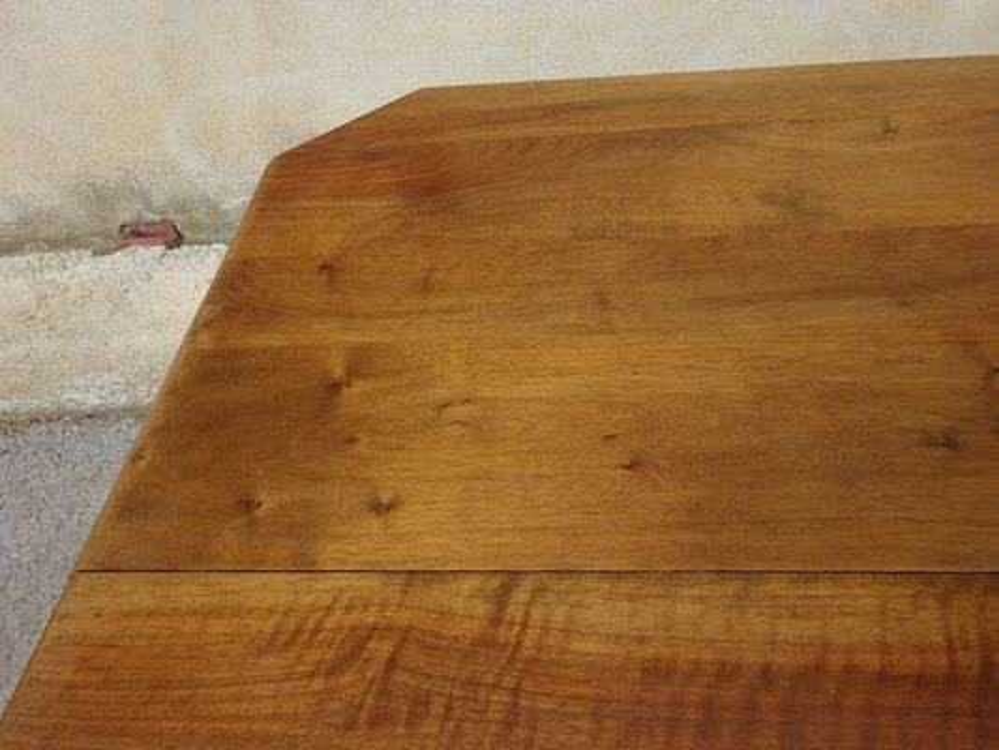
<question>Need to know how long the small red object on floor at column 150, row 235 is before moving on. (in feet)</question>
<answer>0.3 feet</answer>
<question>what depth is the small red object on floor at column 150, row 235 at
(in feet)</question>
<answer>7.0 feet</answer>
